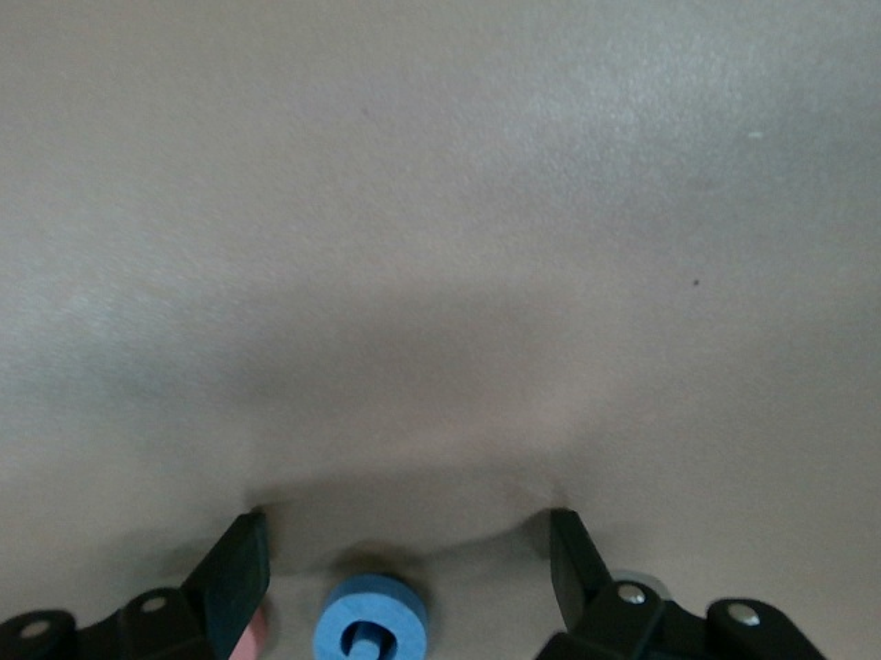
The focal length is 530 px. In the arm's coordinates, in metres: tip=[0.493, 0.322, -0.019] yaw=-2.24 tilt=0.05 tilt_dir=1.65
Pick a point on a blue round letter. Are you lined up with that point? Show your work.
Blue round letter: pixel (369, 622)
Where the gripper would land: (408, 525)
Error right in the image ≈ -0.009 m
Error up in the image ≈ -0.019 m
Image right, in the arm's axes = (cos(yaw), sin(yaw)) = (cos(-2.24), sin(-2.24)) = (-0.620, -0.784)
Image up, in the arm's axes = (-sin(yaw), cos(yaw)) = (0.784, -0.620)
Move = error right × image right + error up × image up = -0.009 × (-0.620, -0.784) + (-0.019) × (0.784, -0.620) = (-0.009, 0.019) m
New position = tip + move = (0.493, 0.322) + (-0.009, 0.019) = (0.484, 0.341) m
Length of the move = √((-0.009)² + 0.019²) = 0.021 m
Lined up (within 0.02 m)? 0.021 ≥ 0.02, so no
